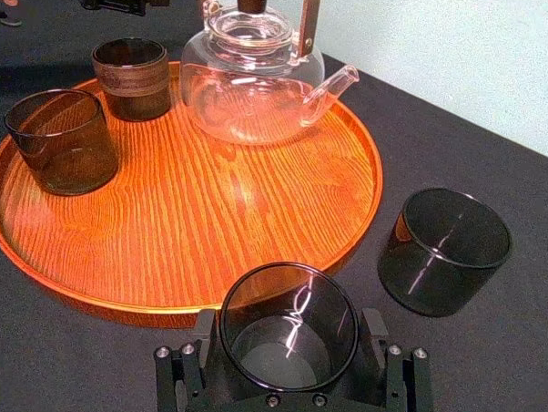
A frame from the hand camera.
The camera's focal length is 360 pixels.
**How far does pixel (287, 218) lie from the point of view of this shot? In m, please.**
Roughly 0.288 meters.

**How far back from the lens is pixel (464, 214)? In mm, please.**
245 millimeters from the camera.

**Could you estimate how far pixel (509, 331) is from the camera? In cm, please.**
Estimated at 23.2 centimeters.

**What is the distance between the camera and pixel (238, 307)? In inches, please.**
Depth: 7.3 inches.

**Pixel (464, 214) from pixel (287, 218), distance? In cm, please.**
Close to 12.9 centimeters.

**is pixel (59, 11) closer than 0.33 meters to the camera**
No.

